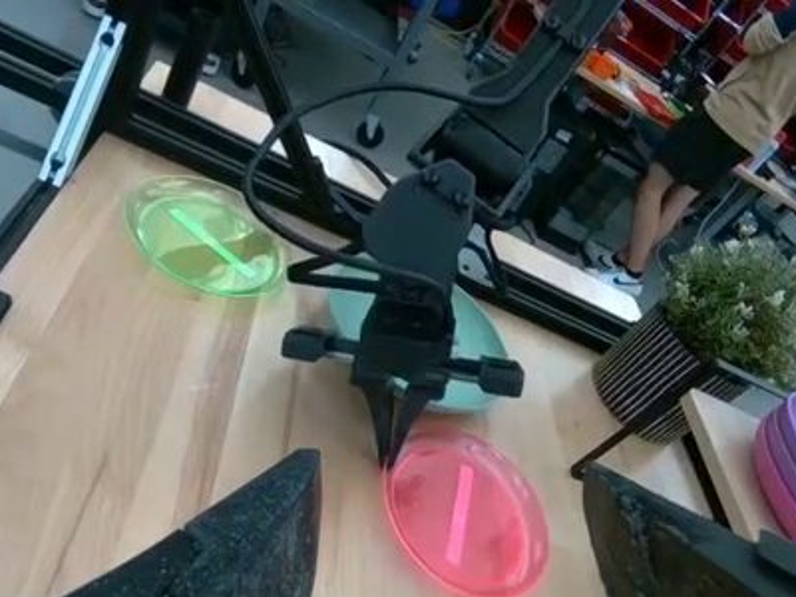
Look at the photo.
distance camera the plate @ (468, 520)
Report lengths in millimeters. It's about 519 millimeters away.
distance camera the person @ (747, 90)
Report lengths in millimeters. It's about 2563 millimeters away.
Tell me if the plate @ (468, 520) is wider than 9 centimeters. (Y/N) Y
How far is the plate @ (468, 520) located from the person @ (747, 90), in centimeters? I'd say 274.8 centimeters.
